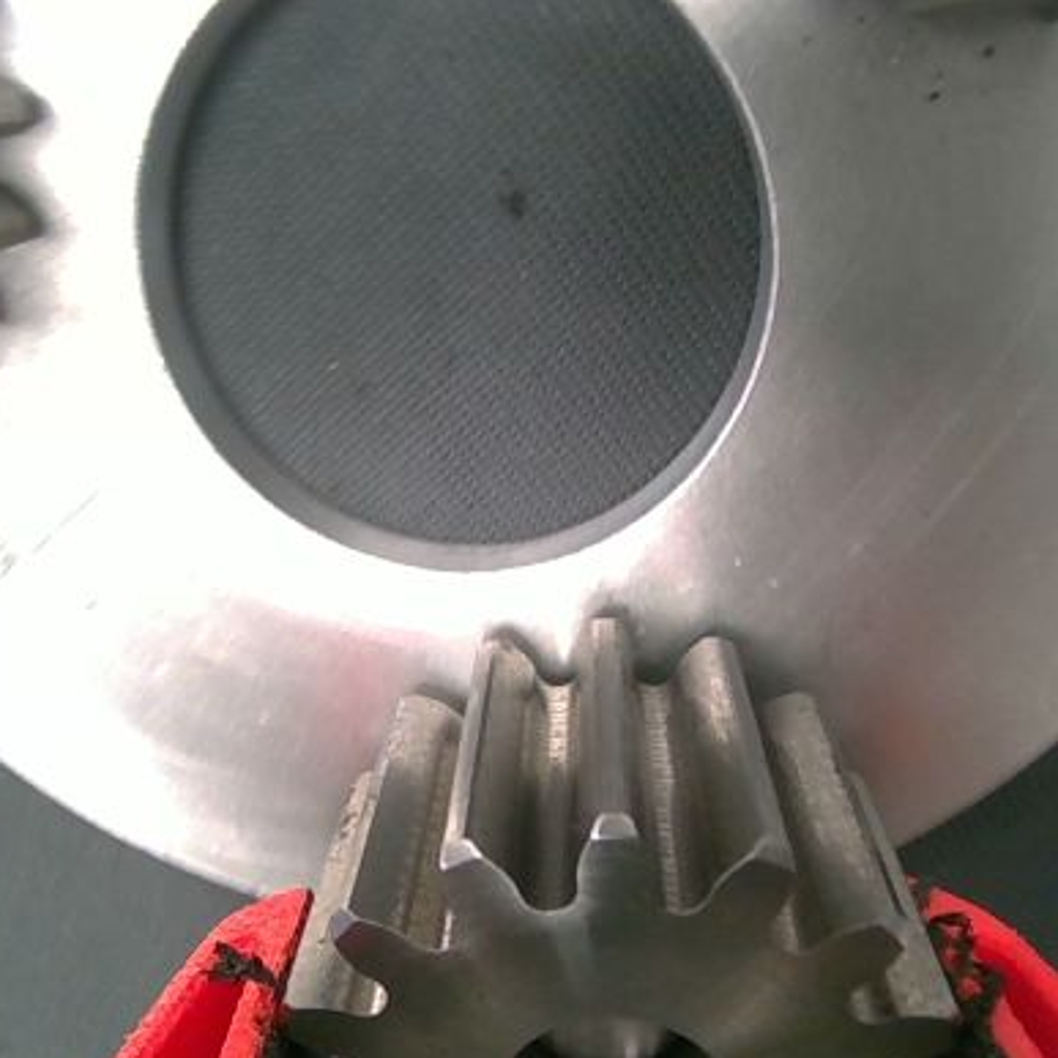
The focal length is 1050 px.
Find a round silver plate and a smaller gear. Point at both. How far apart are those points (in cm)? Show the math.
Round silver plate: at (988, 411), depth ≈ 8.9 cm
Smaller gear: at (616, 1051), depth ≈ 8.3 cm
Difference in the image plane ≈ 6.1 cm
Depth difference = 8.9 - 8.3 = 0.6 cm
Straight-line distance = sqrt(difference in the image plane^2 + depth difference^2) = sqrt(6.1^2 + 0.6^2) = 6.1 cm
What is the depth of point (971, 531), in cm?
9.4
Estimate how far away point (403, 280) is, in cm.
9.4
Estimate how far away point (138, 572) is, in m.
0.10
